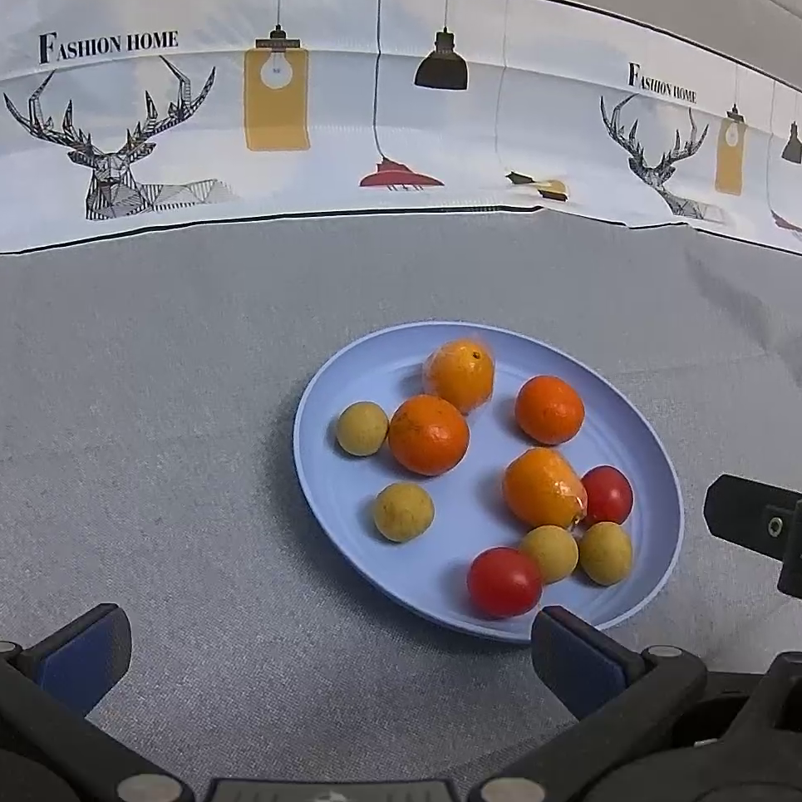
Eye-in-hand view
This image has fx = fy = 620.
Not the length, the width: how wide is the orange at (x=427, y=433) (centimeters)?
3.8 centimeters, roughly.

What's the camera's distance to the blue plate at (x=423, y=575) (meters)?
That's 0.265 meters.

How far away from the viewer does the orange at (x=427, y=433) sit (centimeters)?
That's 28.4 centimeters.

